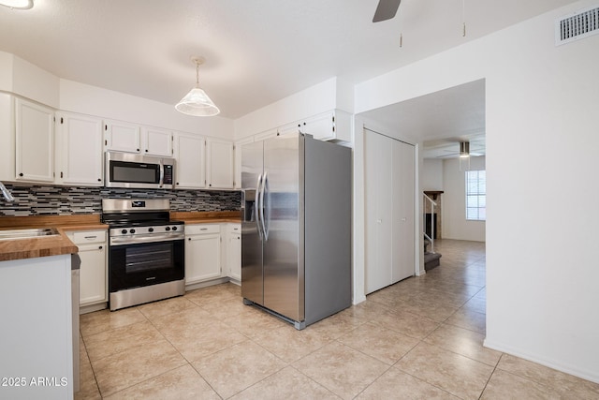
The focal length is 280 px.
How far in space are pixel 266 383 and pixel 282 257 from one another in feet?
3.64

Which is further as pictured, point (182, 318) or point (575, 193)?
point (182, 318)

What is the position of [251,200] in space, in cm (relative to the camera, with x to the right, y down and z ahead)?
(-52, 0, 303)

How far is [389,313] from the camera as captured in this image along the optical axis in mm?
2951

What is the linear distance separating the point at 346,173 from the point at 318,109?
802mm

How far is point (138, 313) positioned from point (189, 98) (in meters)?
2.30

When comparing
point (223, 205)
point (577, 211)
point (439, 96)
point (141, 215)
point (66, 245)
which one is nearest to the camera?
point (66, 245)

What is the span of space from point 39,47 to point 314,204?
2.78 meters

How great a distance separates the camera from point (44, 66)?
2748 millimetres

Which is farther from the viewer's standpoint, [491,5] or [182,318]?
[182,318]

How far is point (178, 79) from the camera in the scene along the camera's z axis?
3.06 meters

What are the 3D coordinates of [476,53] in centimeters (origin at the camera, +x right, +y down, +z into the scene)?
(149, -123, 235)

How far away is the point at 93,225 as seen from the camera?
310 centimetres

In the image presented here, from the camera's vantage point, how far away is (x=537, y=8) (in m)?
1.96

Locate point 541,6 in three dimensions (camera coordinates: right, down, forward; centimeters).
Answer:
(167, -134, 193)

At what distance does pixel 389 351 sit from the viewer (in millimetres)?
2201

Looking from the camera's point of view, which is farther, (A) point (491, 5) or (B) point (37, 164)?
(B) point (37, 164)

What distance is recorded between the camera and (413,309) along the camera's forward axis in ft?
10.0

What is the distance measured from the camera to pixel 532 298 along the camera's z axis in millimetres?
2068

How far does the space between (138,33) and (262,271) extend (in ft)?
7.77

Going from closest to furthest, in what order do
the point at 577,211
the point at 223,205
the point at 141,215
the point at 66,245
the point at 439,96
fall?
the point at 66,245
the point at 577,211
the point at 439,96
the point at 141,215
the point at 223,205

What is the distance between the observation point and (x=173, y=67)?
2803mm

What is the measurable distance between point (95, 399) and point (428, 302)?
10.4 feet
